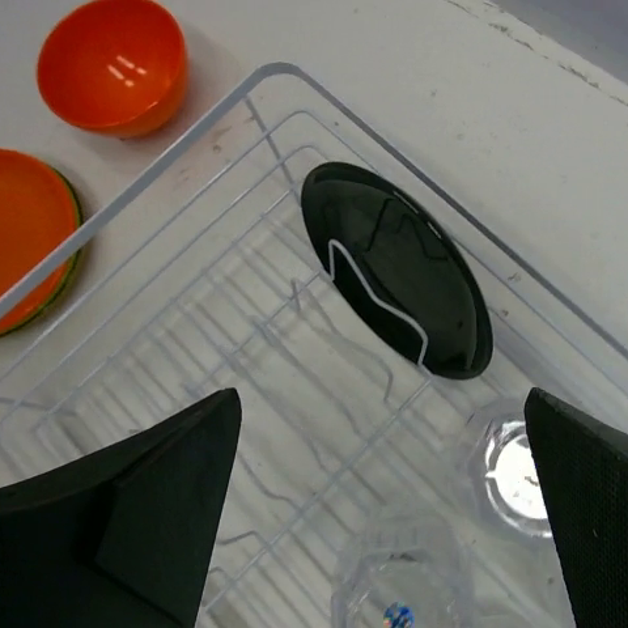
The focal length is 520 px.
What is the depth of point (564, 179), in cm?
38.6
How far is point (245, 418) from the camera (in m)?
0.365
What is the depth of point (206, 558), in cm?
11.9
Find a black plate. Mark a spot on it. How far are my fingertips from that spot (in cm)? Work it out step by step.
Where the fingertips would meet: at (378, 384), depth ≈ 14.9 cm
Black plate: at (399, 268), depth ≈ 26.8 cm
Forward = object depth - fingertip depth = 26.8 - 14.9 = 11.9 cm
Right of the fingertips ≈ 1.0 cm
Down from the fingertips ≈ -4.6 cm
Distance = sqrt(forward^2 + right^2 + down^2) = sqrt(11.9^2 + 1.0^2 + (-4.6)^2) = 12.8 cm
